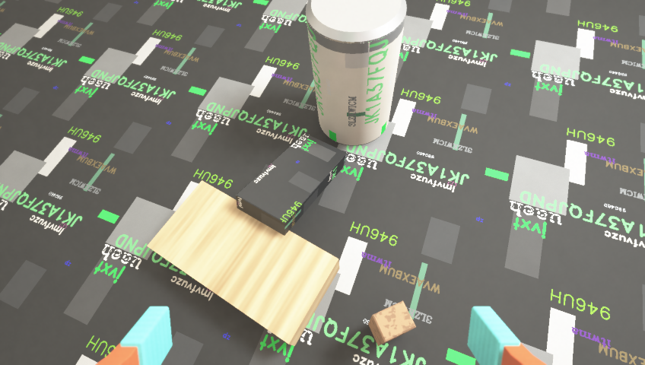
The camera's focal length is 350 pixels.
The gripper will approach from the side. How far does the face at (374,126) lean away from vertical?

Around 0°.

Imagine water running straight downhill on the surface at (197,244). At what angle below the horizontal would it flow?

Around 0°.

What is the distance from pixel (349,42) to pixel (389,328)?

Around 0.171 m.

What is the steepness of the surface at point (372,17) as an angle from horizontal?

Around 0°.

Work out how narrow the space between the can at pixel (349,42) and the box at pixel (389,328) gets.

Around 0.143 m.

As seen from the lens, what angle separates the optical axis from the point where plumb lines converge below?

Around 28°.

